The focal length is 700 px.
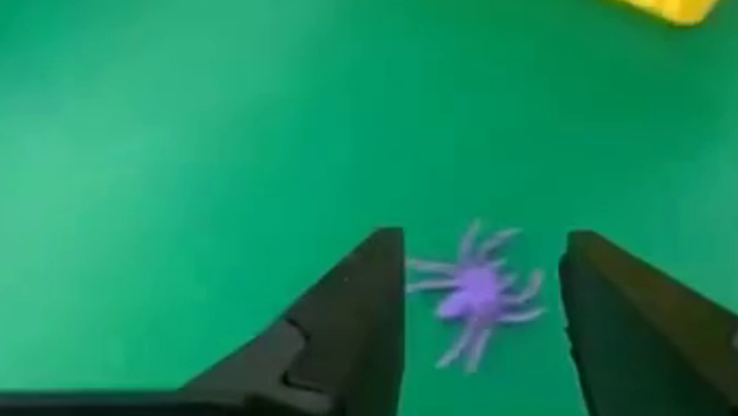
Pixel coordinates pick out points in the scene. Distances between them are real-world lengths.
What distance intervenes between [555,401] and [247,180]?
0.341 feet

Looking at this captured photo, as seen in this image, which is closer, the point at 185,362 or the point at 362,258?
the point at 362,258

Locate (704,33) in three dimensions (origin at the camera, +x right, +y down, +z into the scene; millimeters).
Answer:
(92, -48, 182)

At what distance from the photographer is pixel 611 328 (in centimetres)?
8.4

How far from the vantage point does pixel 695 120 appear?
176 millimetres

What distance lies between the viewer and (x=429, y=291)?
0.185 m

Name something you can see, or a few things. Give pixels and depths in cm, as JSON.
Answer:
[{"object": "purple spider figurine", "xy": [472, 287], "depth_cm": 18.1}]

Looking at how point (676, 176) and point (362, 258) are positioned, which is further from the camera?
point (676, 176)

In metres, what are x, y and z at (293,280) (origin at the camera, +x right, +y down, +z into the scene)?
(-0.020, 0.019, 0.196)

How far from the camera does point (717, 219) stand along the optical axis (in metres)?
0.168

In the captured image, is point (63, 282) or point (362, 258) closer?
point (362, 258)

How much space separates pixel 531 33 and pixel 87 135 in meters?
0.142

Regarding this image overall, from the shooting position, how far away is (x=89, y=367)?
20.5 cm

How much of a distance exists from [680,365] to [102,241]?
184 millimetres

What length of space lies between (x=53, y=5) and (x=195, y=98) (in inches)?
2.94

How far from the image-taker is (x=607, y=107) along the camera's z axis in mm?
184

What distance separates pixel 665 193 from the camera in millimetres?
173

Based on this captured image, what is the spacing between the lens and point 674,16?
0.180 meters
